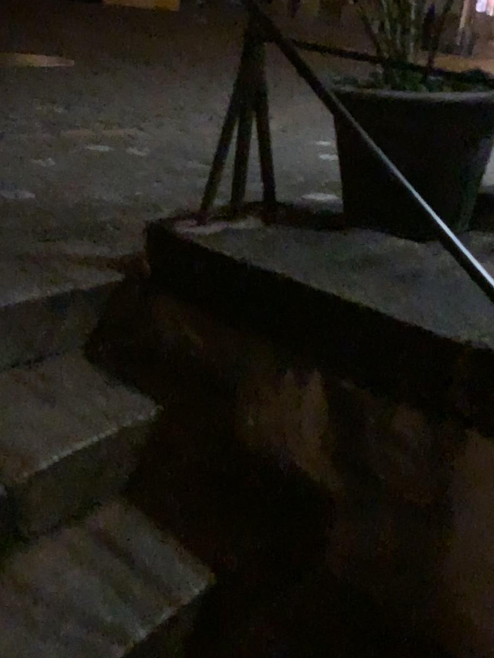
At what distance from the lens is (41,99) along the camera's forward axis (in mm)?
4255

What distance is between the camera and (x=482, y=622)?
5.30 ft

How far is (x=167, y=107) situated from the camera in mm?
4204

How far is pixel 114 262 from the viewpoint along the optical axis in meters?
2.08

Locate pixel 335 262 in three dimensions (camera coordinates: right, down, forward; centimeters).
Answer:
(19, -14, 189)

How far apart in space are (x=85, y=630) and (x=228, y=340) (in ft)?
2.51

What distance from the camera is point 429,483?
5.39ft

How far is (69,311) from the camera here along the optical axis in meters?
1.93

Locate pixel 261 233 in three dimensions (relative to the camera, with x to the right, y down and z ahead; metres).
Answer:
(0.03, -0.22, 2.04)

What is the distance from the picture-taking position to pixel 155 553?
1.62 m

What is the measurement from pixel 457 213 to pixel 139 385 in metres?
0.92

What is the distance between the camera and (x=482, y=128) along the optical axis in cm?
209

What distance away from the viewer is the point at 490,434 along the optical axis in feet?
4.96

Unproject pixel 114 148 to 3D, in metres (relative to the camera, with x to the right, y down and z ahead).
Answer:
(-0.51, -0.70, 3.30)
